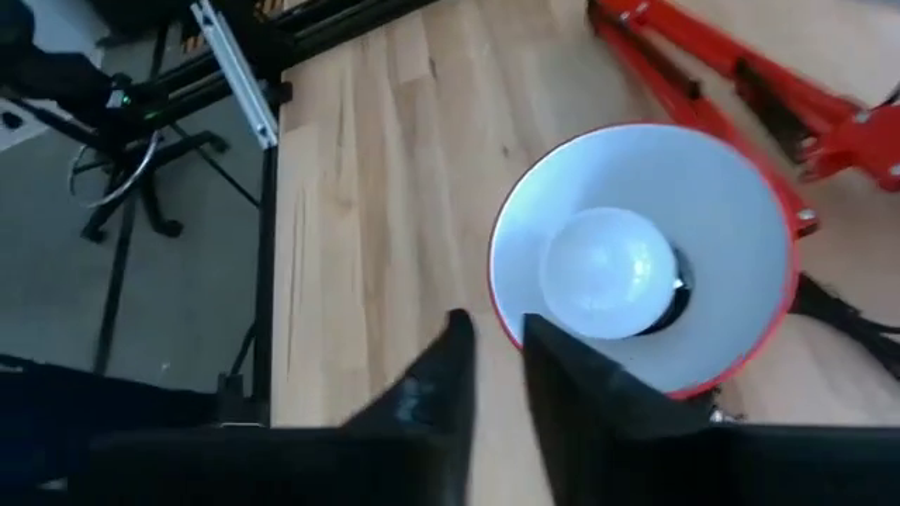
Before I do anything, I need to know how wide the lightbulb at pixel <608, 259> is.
5 cm.
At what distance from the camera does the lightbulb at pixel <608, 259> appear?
19 cm.
